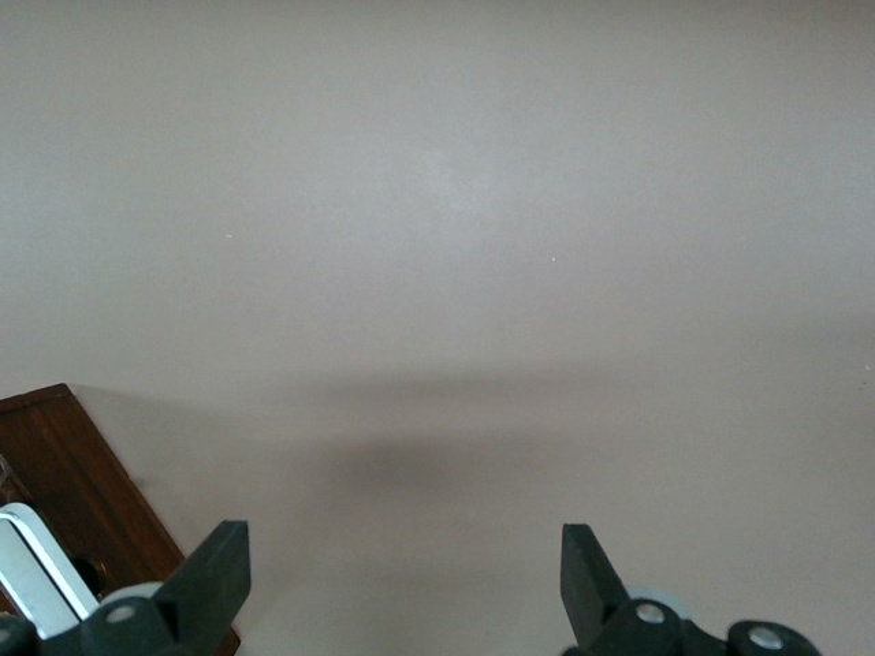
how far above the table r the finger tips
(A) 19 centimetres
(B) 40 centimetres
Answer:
B
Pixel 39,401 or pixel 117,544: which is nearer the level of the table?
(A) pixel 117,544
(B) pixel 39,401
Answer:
B
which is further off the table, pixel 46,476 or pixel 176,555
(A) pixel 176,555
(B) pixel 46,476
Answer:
B
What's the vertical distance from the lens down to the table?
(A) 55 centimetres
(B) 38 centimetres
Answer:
A
